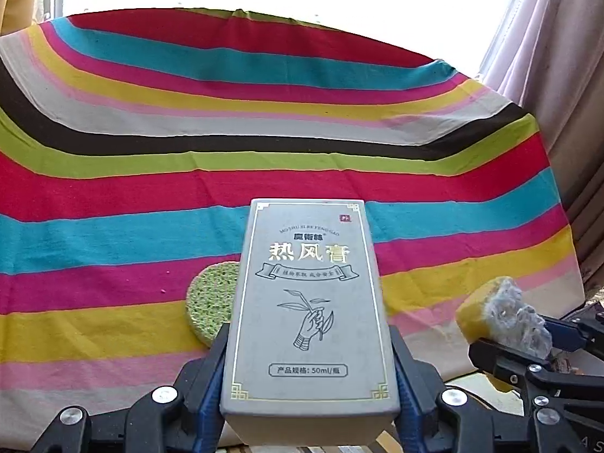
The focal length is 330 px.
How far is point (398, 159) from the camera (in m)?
0.511
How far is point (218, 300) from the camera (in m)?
0.242
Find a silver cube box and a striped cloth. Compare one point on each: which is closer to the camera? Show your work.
Silver cube box: pixel (309, 374), depth ≈ 8.8 cm
Striped cloth: pixel (113, 144), depth ≈ 35.6 cm
Depths: 8.8 < 35.6
Answer: silver cube box
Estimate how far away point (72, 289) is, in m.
0.225
